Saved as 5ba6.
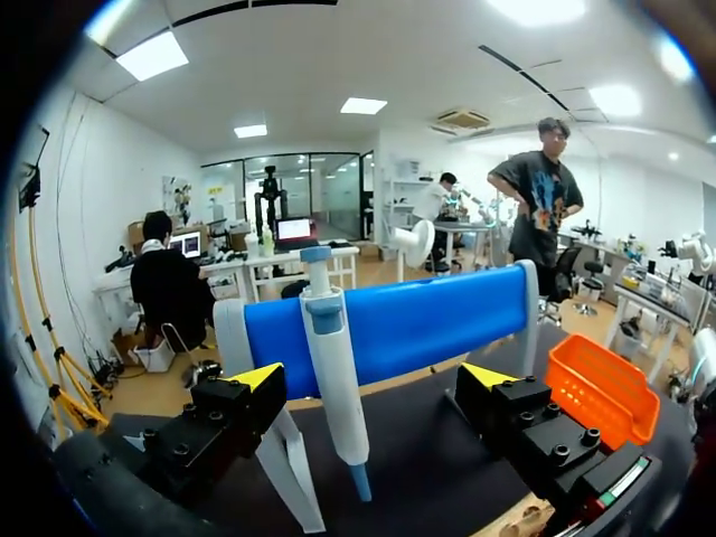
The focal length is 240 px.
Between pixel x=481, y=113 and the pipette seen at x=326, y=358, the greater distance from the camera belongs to pixel x=481, y=113.
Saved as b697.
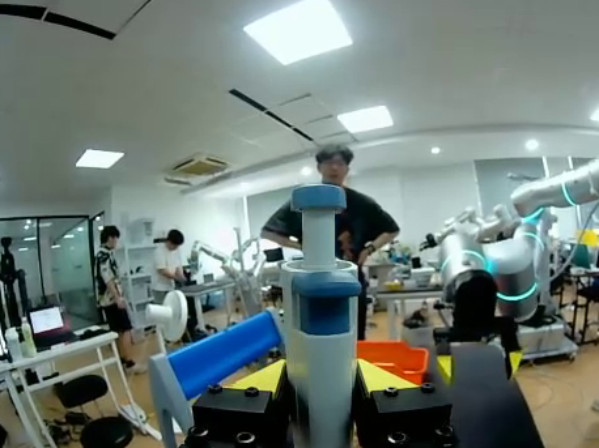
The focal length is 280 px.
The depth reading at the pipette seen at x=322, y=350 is 0.08 m.
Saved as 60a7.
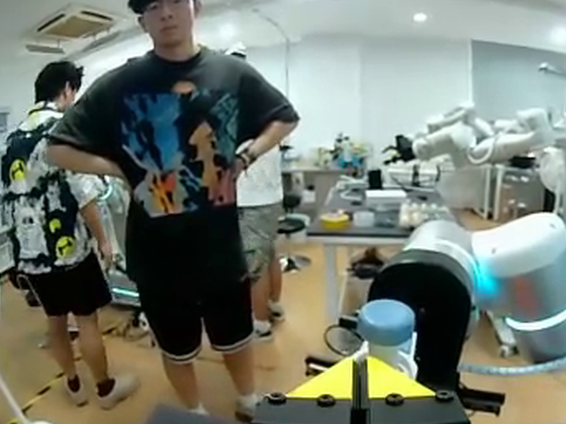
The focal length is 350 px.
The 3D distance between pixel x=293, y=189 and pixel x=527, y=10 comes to 3.23 m.
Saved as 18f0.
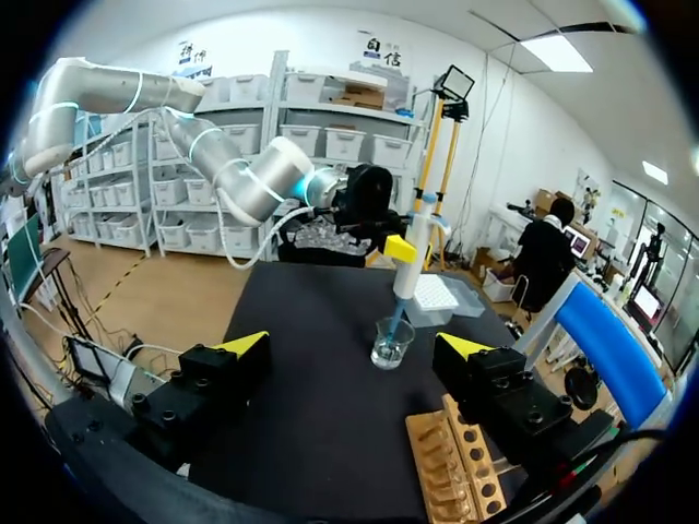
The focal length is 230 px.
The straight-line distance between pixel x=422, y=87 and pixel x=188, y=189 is 2.32 m.
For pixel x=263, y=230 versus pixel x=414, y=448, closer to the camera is pixel x=414, y=448.
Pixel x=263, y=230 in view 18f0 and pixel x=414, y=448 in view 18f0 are 1.81 m apart.
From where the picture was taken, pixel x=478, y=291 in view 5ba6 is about 0.19 m away.
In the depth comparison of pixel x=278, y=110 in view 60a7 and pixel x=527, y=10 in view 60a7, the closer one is pixel x=278, y=110 in view 60a7.
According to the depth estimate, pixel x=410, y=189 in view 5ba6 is 4.53 m from the camera.
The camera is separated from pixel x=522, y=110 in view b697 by 2.52 m.
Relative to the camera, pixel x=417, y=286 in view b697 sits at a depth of 1.87 m.
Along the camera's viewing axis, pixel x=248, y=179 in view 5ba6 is 4.77 m out.
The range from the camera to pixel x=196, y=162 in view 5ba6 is 3.80 m.
